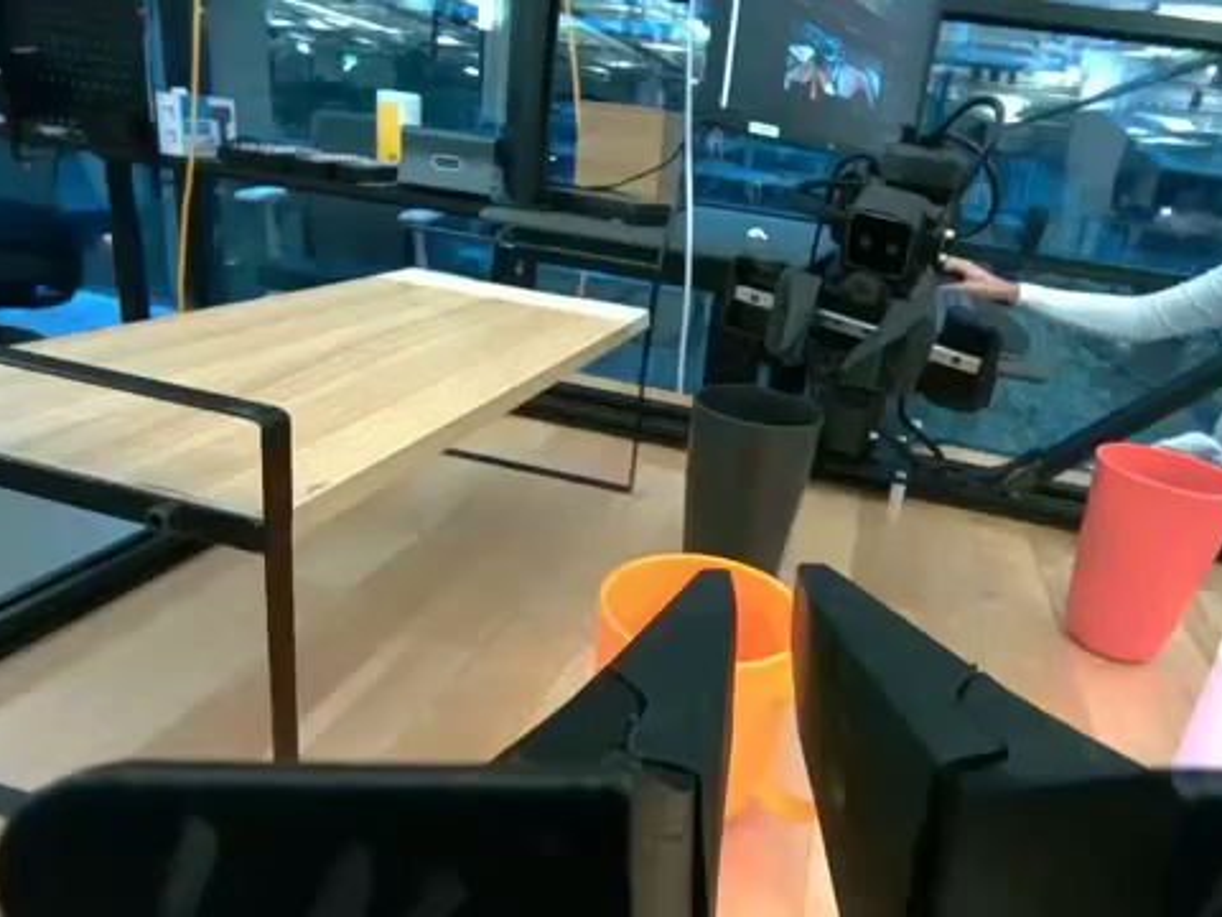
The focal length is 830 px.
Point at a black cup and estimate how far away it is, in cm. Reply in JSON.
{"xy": [752, 434], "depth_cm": 45.5}
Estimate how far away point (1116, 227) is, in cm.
261.4
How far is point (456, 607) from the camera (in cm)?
48.7
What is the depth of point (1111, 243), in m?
2.629
